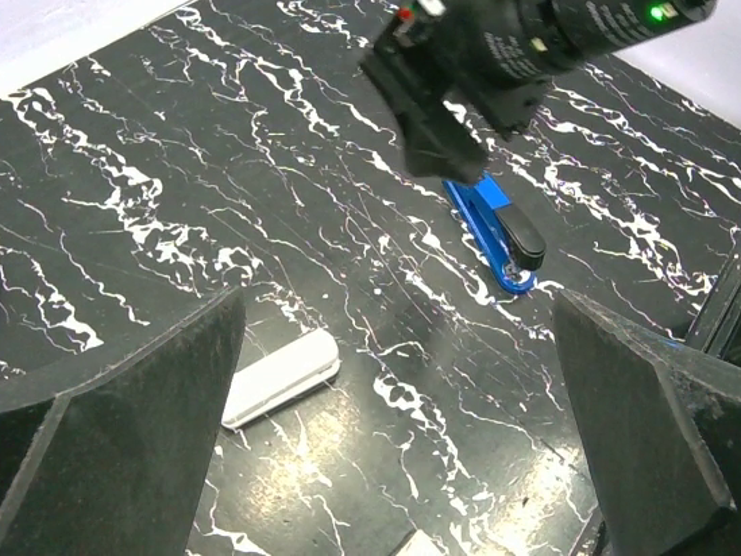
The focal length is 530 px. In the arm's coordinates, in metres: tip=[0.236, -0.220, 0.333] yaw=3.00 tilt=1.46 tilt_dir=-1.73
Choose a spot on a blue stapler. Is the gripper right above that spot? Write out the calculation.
Blue stapler: pixel (512, 244)
Spot straight below the gripper: (342, 481)
Gap right in the picture: about 0.140 m
Gap up in the picture: about 0.197 m
Picture right, in the arm's axes = (cos(yaw), sin(yaw)) = (cos(3.00), sin(3.00)) = (-0.990, 0.141)
Picture up, in the arm's axes = (-sin(yaw), cos(yaw)) = (-0.141, -0.990)
Move = gap right * picture right + gap up * picture up = 0.140 * (-0.990, 0.141) + 0.197 * (-0.141, -0.990) = (-0.166, -0.175) m
Goal = tip + move = (0.236, -0.220) + (-0.166, -0.175) = (0.070, -0.395) m
Length of the move = sqrt((-0.166)^2 + (-0.175)^2) = 0.241 m
Lined up (within 0.02 m)? 0.241 >= 0.02, so no
